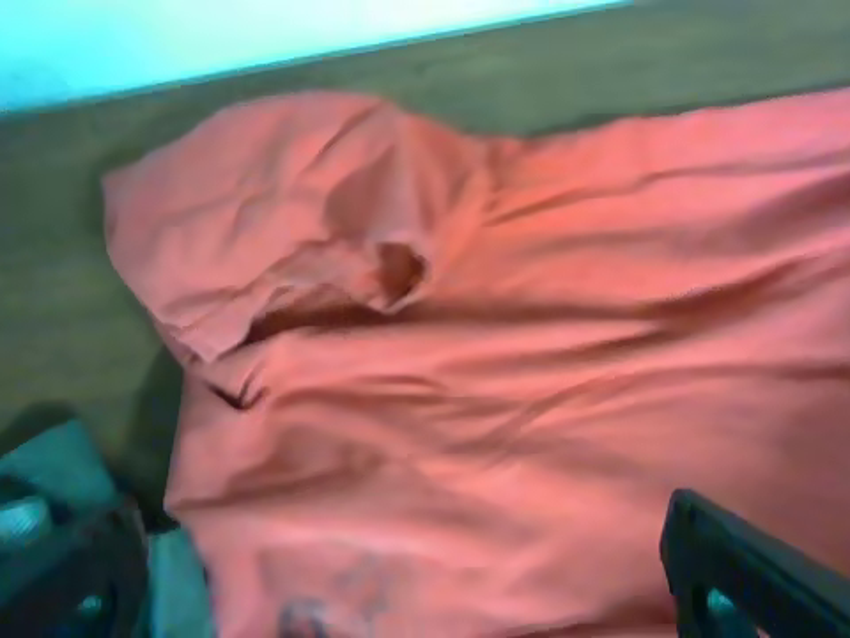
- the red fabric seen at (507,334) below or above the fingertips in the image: Above.
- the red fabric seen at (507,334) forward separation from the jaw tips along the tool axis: 187 mm.
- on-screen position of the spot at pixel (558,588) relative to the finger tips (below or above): Below.
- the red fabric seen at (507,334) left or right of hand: Right.
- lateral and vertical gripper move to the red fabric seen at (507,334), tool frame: 50 mm right; 62 mm down.
